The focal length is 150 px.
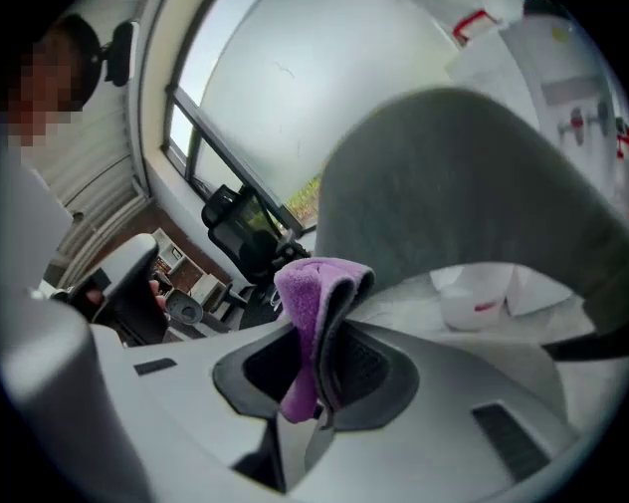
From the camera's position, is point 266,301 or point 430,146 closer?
point 430,146

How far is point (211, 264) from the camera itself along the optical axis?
7.729 feet

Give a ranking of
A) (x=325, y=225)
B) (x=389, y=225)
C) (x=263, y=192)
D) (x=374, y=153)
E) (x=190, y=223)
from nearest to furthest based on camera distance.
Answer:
(x=374, y=153) → (x=389, y=225) → (x=325, y=225) → (x=263, y=192) → (x=190, y=223)

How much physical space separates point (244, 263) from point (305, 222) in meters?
0.68

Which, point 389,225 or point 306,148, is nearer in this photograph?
point 389,225

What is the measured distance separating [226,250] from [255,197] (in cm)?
42.5

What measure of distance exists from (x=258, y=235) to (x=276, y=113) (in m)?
0.83

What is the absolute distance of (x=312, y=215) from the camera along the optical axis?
4.329ft

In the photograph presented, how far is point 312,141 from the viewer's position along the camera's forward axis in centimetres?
82.1

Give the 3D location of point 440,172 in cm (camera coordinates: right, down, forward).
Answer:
(14.5, -9.0, 12.8)

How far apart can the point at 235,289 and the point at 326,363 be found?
2914mm

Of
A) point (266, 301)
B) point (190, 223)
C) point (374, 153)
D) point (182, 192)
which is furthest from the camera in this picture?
point (190, 223)

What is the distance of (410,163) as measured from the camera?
14.2cm

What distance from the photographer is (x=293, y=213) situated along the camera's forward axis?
1382mm

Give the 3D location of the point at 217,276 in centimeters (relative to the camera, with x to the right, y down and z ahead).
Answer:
(-170.6, 44.7, 237.4)

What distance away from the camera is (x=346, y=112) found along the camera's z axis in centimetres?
62.0

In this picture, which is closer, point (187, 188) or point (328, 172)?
point (328, 172)

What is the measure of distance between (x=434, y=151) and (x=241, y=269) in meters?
1.13

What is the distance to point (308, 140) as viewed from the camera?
82.5cm

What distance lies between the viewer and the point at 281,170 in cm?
106.8

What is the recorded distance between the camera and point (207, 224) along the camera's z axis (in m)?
0.92

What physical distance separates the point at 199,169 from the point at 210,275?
1414mm

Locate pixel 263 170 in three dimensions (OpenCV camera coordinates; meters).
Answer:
(-0.433, -0.674, 1.130)
